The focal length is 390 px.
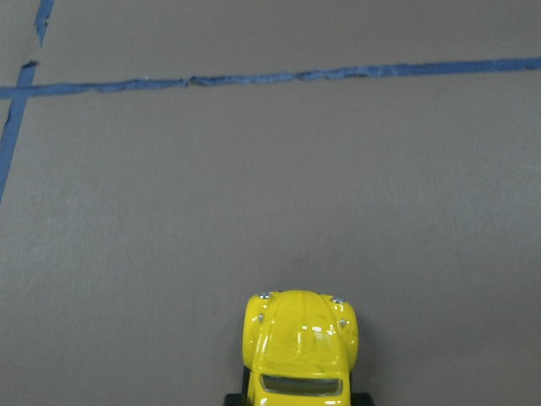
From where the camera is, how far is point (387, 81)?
241mm

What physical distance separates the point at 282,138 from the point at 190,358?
12.6 cm

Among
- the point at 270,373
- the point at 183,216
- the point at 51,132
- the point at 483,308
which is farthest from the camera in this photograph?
the point at 51,132

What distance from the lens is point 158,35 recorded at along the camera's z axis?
0.264m

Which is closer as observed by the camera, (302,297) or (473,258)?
(302,297)

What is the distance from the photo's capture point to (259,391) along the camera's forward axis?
5.25 inches

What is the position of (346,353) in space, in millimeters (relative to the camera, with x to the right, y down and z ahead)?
(27, 54, 143)

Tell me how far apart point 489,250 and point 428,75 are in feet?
0.369

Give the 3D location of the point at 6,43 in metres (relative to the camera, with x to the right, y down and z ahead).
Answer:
(-0.182, -0.111, 0.268)

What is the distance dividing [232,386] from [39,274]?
4.48 inches

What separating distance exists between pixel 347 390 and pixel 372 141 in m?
0.137

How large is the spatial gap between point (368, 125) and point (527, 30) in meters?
0.130

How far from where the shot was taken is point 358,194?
8.31 inches

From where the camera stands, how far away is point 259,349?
0.142 metres

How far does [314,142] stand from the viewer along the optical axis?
0.739 feet

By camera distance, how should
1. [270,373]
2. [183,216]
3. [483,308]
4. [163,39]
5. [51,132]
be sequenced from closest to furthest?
[270,373] → [483,308] → [183,216] → [51,132] → [163,39]

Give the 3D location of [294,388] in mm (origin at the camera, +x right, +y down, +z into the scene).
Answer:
(8, 62, 133)

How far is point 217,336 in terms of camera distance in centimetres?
18.5

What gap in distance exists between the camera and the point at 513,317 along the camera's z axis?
182mm

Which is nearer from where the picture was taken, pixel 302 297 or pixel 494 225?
pixel 302 297

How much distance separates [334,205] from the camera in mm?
209
